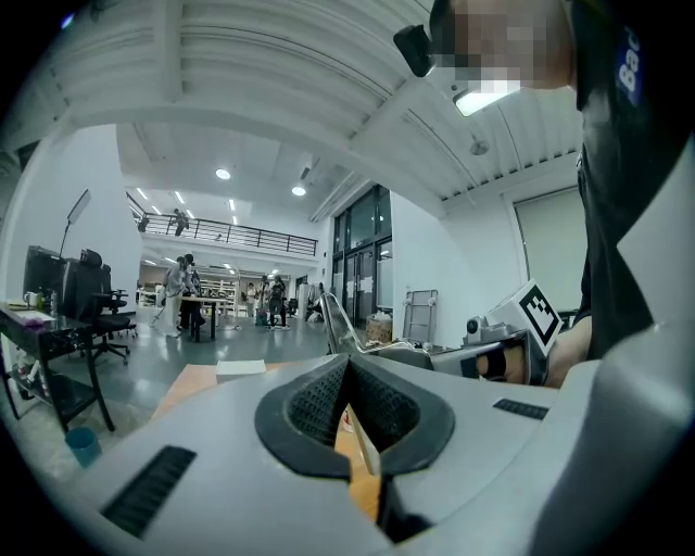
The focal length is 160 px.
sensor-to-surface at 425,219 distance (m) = 3.0
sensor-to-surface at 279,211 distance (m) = 5.6
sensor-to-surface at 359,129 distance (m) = 1.4
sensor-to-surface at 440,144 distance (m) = 1.5
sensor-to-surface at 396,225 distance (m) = 3.5
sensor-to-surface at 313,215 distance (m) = 5.9
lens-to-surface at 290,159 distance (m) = 3.8
